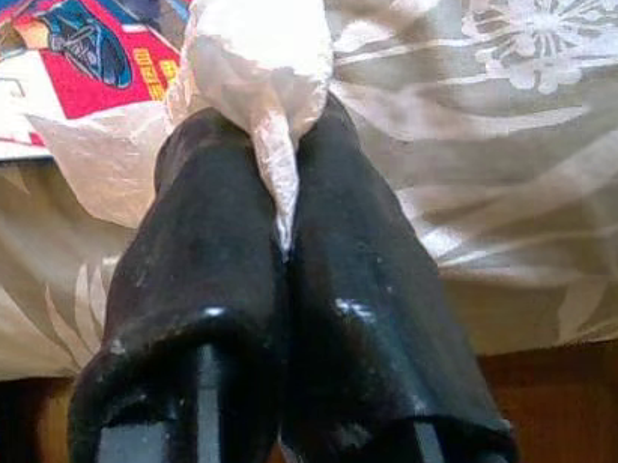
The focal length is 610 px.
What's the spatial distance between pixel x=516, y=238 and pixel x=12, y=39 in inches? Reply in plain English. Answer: distance from pixel x=516, y=238 to pixel x=12, y=39 is roughly 8.3 inches
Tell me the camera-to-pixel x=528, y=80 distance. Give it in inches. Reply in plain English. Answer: The camera is separated from pixel x=528, y=80 by 9.1 inches.
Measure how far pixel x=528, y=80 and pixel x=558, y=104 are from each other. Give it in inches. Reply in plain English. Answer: Going straight from pixel x=528, y=80 to pixel x=558, y=104 covers 0.6 inches.
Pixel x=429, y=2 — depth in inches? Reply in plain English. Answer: Looking through the camera, pixel x=429, y=2 is about 8.8 inches away.
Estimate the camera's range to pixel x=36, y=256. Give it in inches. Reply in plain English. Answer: Pixel x=36, y=256 is at a depth of 9.6 inches.
